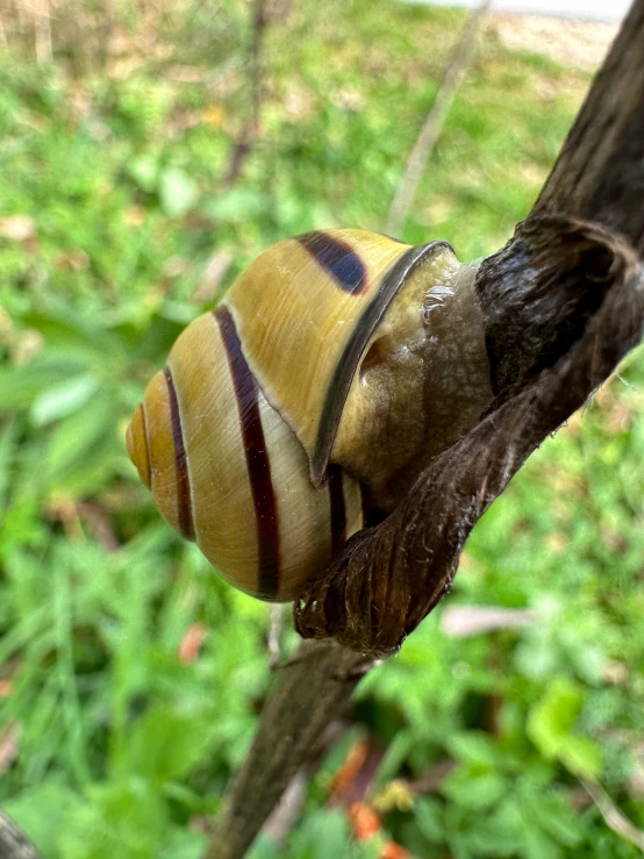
Q1. Find the depth of the striped snail shell at 312,401. Answer in a sentence.
A1. I'd say 5.6 centimeters.

Q2. Please estimate how far the striped snail shell at 312,401 lies from the spot at 253,323. Tell me briefly.
A2. About 0.6 centimeters.

Q3. Less than 2 centimeters between the lens and the spot at 599,220? (Y/N)
A3. N

Q4. Looking at this photo, what's the depth of the spot at 417,327? Answer in a sentence.
A4. It's 5.9 centimeters away.

Q5. Let me check the distance from the spot at 417,327 to the spot at 599,220. Tell me briefly.
A5. Best guess: 1.9 centimeters.

Q6. What's the camera depth reading for the spot at 632,71? Answer in a sentence.
A6. I'd estimate 3.9 centimeters.

